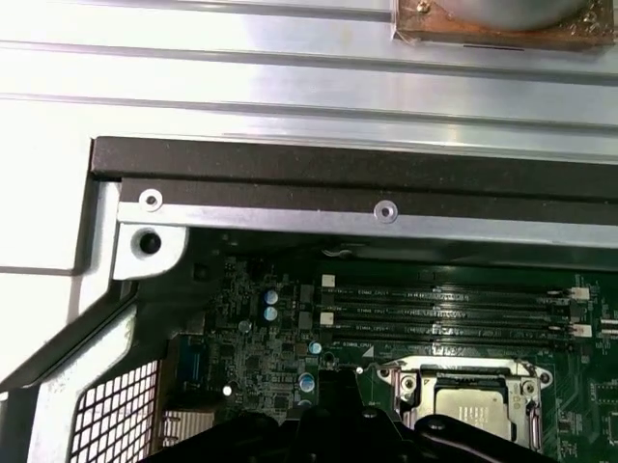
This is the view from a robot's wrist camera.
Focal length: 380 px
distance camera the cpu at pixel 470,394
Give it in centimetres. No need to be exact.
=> Looks like 21 cm.
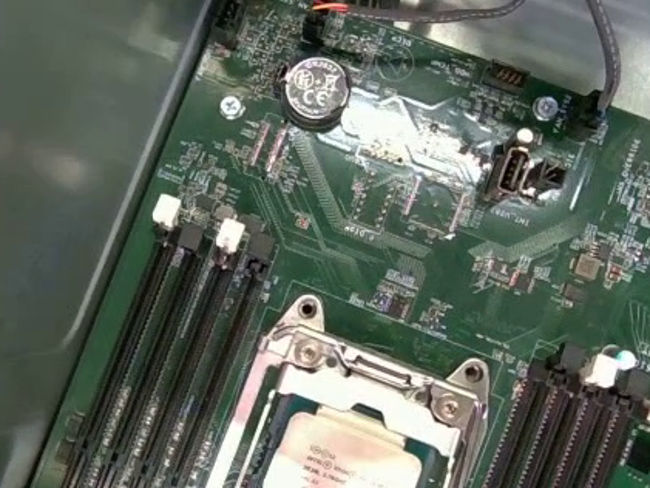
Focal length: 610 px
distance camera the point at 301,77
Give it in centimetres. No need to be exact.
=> Looks like 20 cm.
